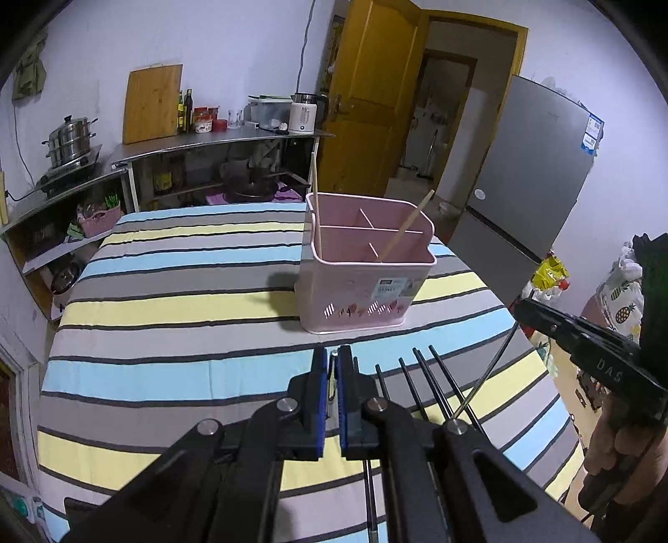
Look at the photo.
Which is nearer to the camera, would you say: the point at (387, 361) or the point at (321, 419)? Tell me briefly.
That's the point at (321, 419).
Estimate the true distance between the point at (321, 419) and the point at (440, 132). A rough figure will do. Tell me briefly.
Looks like 444 cm.
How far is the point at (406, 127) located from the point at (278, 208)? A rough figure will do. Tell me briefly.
They're about 328 cm apart.
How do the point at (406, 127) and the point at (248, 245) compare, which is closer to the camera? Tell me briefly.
the point at (248, 245)
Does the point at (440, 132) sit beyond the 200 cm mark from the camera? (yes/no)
Yes.
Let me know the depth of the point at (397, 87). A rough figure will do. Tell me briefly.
Estimated at 143 cm.
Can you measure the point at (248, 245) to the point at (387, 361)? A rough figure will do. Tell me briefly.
About 29 cm.
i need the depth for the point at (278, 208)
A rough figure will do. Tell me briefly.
Estimated at 56 cm.
